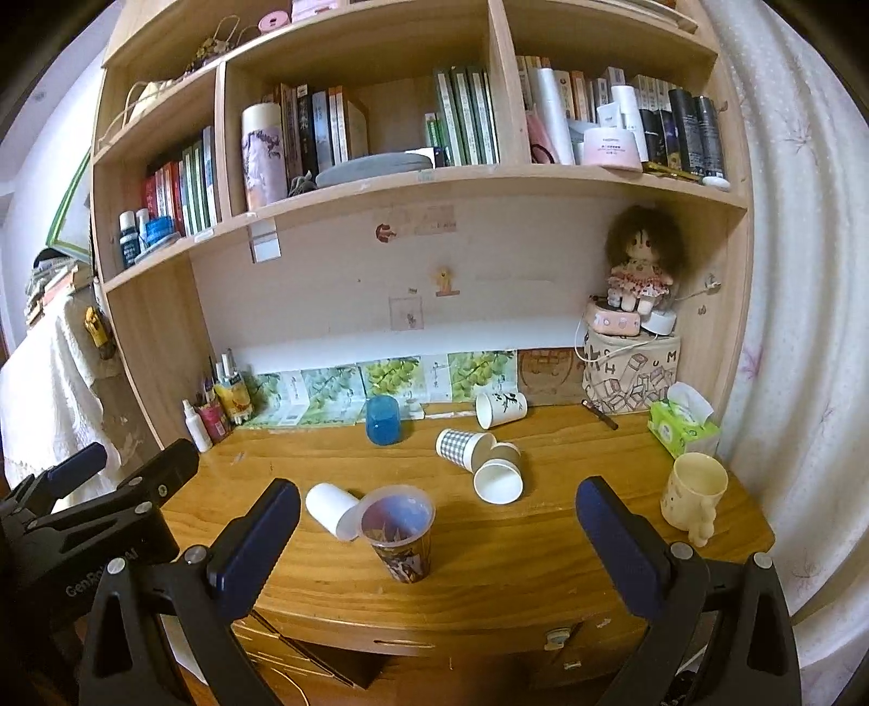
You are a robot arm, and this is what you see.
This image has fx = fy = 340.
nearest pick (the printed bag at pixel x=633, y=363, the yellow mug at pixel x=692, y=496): yellow mug
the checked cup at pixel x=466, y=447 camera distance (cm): 52
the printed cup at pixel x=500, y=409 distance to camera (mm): 626
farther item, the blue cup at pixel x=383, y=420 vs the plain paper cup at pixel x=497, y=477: blue cup
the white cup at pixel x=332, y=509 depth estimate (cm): 43
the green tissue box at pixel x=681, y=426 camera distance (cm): 47
